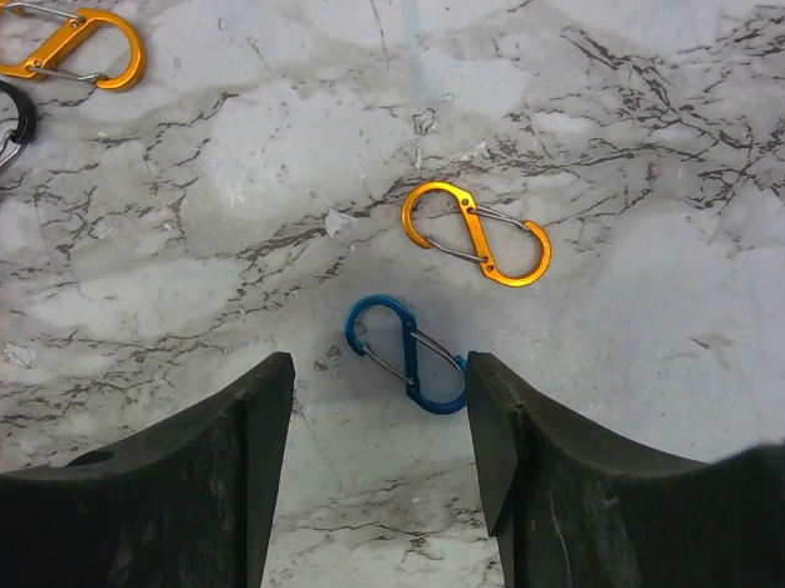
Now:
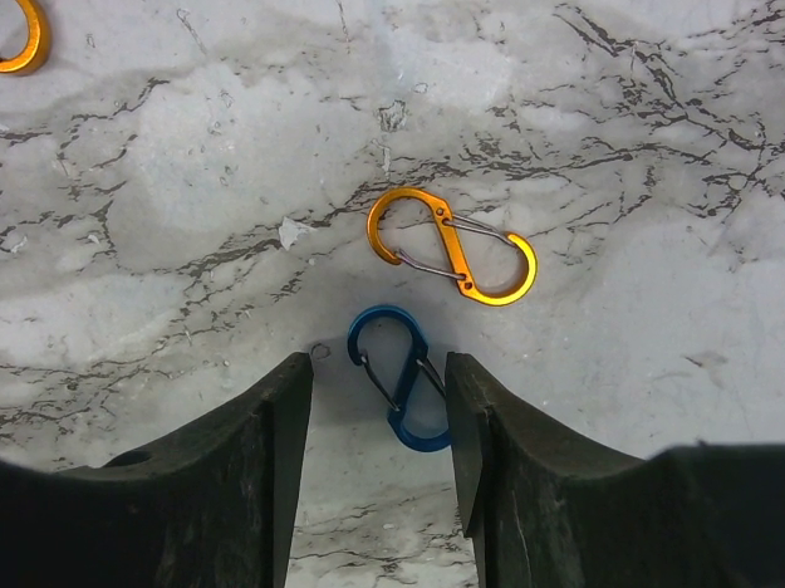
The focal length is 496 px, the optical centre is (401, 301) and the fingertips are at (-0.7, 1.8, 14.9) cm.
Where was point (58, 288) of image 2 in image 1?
[134, 270]
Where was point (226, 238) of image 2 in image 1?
[280, 226]
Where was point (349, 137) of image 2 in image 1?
[387, 140]
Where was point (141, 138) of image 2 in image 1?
[212, 142]
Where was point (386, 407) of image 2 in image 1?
[403, 384]
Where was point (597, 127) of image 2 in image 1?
[601, 130]
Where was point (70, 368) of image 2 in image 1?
[139, 342]
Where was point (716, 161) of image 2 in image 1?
[709, 159]
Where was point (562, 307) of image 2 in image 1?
[575, 290]
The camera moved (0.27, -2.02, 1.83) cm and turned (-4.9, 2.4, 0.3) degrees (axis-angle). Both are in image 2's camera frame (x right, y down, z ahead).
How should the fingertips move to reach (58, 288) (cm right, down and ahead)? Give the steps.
Match in image 1: (134, 270)
Lens distortion: small
Corrected for the turn = (134, 270) rotated by (4.9, -2.4, -0.3) degrees = (104, 227)
Shift in y = 227 − 288 = -61 px
Pixels from centre = 227 − 301 = -74 px
Depth = (focal length × move down − pixels from centre × move ahead) / shift = (496 × (-2.02) − (-74) × 1.83) / (-61) = (-1001.92 − (-135.42)) / (-61) = -866.5 / (-61) = 14.2 cm
Right of the camera ≈ -10.0 cm
Down from the camera ≈ -0.4 cm
Offset = (right, down, depth) − fingertips = (-10.0, -0.4, 14.2) − (-0.7, 1.8, 14.9) = (-9.3, -2.2, -0.7) cm
Would the fingertips close on that exact spot? no
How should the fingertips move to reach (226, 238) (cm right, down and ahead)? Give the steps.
Match in image 1: (280, 226)
Lens distortion: small
Corrected for the turn = (280, 226) rotated by (4.9, -2.4, -0.3) degrees = (255, 182)
Shift in y = 182 − 238 = -56 px
Pixels from centre = 182 − 301 = -119 px
Depth = (focal length × move down − pixels from centre × move ahead) / shift = (496 × (-2.02) − (-119) × 1.83) / (-56) = (-1001.92 − (-217.77)) / (-56) = -784.15 / (-56) = 14.0 cm
Right of the camera = (x − centre x) × depth / focal length = (226 − 401) × 14.0 / 496 = -4.9 cm
Down from the camera = (y − centre y) × depth / focal length = (238 − 301) × 14.0 / 496 = -1.8 cm
Offset = (right, down, depth) − fingertips = (-4.9, -1.8, 14.0) − (-0.7, 1.8, 14.9) = (-4.2, -3.6, -0.9) cm
Would the fingertips close on that exact spot? no
